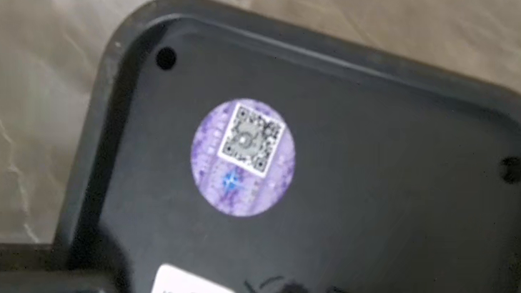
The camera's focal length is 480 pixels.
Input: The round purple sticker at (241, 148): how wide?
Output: The round purple sticker at (241, 148): about 24 mm.
